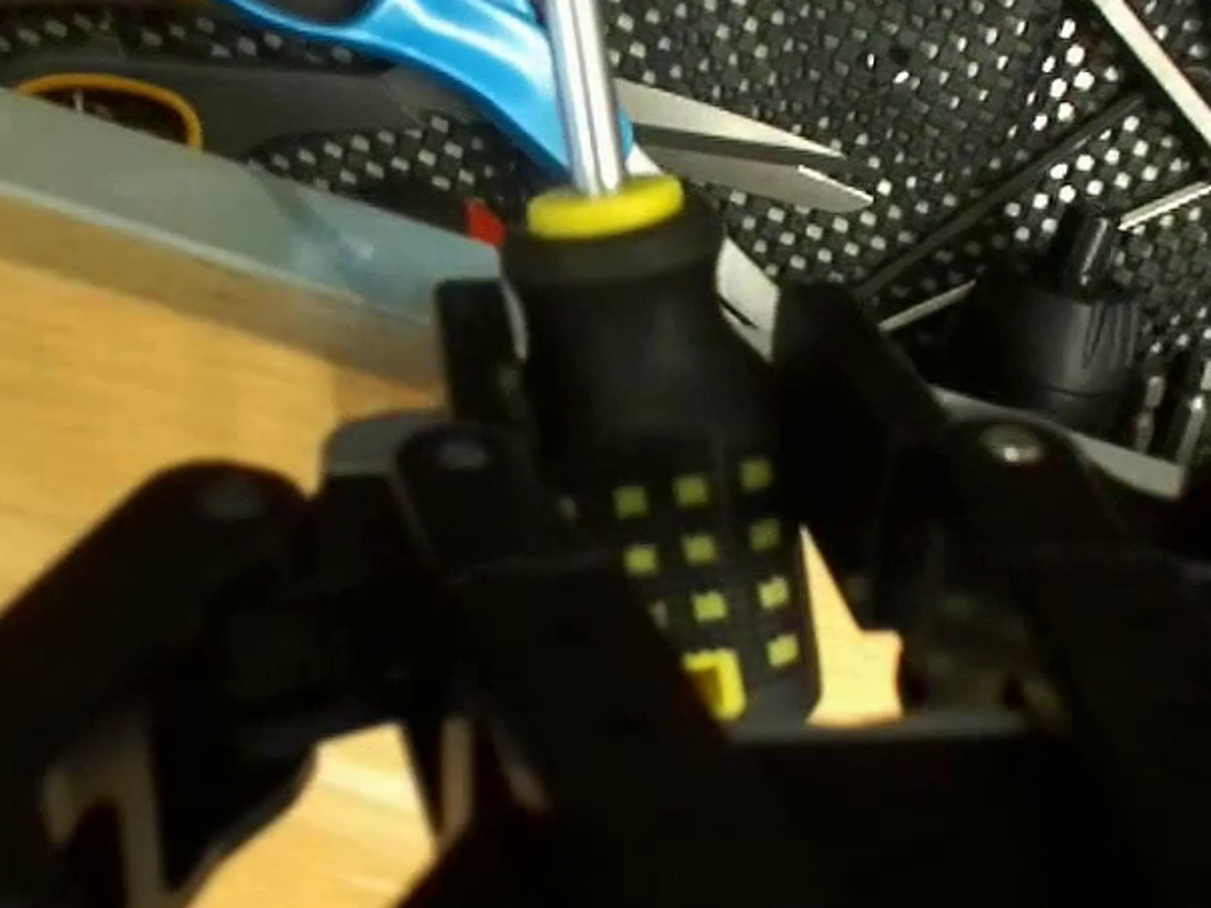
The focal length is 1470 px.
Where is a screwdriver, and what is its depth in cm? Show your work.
Pixel: (647, 394)
Edges: (511, 288), (720, 248)
Span in the image = √((720 − 511)² + (288 − 248)²) = 213 px
True span ≈ 2.2 cm
Depth = focal length × true span ÷ span in the image = 1470 × 2.2 ÷ 213 = 15.2 cm
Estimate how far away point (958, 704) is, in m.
0.111
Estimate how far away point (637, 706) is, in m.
0.085
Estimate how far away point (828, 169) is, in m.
0.301
